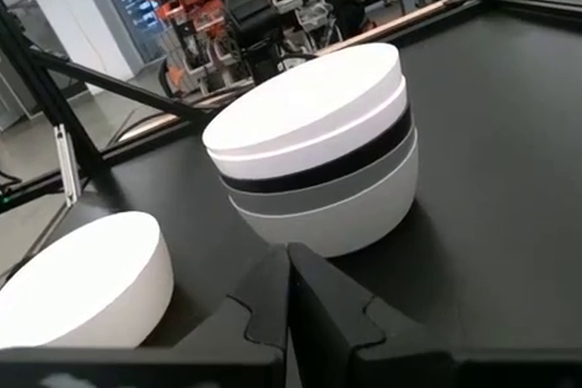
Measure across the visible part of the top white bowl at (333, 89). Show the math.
Actual size ≈ 14.0 cm
Edges: (207, 147), (399, 60)
Size in pixels = √((399 − 207)² + (147 − 60)²) = 211 px
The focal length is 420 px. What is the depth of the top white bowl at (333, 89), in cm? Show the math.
Distance from the camera = focal length × actual size ÷ size in pixels = 420 × 14.0 ÷ 211 = 27.9 cm
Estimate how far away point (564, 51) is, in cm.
44.8
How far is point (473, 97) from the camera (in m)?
0.444
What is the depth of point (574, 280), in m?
0.231
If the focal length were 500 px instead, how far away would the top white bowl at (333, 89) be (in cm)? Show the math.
Distance from the camera = focal length × actual size ÷ size in pixels = 500 × 14.0 ÷ 211 = 33.2 cm
